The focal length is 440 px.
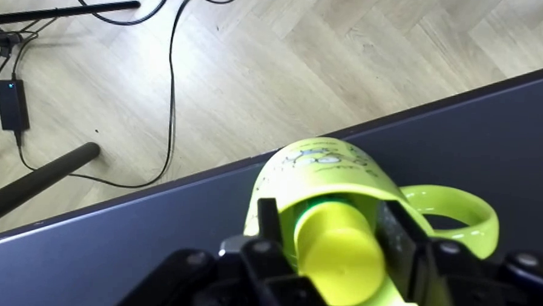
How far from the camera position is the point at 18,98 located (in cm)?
101.4

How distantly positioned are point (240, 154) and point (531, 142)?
813 millimetres

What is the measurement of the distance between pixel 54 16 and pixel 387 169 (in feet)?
2.583

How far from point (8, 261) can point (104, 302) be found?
0.072 meters

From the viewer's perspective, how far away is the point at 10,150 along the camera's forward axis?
106.9cm

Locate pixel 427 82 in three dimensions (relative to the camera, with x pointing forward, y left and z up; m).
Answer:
(1.001, -0.339, 0.154)

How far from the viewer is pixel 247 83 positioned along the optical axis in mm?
1012

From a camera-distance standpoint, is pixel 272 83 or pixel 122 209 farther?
pixel 272 83

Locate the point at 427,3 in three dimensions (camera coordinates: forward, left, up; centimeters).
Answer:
(96.3, -32.4, 31.0)

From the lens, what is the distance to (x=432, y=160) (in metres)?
0.273

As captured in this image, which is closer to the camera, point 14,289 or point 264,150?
point 14,289

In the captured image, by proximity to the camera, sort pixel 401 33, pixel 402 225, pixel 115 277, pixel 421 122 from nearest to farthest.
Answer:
pixel 402 225
pixel 421 122
pixel 115 277
pixel 401 33

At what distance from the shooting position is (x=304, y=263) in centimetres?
16.0

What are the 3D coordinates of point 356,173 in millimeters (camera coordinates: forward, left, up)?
(193, -36, -9)

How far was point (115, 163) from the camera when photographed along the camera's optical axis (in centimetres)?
106.7

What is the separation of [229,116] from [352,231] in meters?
0.888

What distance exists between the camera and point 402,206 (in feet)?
0.519

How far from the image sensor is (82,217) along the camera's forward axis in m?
0.288

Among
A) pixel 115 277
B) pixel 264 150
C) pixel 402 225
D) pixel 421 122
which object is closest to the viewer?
pixel 402 225

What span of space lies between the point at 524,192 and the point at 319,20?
0.768 m

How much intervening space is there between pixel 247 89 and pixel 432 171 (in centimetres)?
77.2

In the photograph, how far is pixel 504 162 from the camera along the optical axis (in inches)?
10.73

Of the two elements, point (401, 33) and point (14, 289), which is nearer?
point (14, 289)
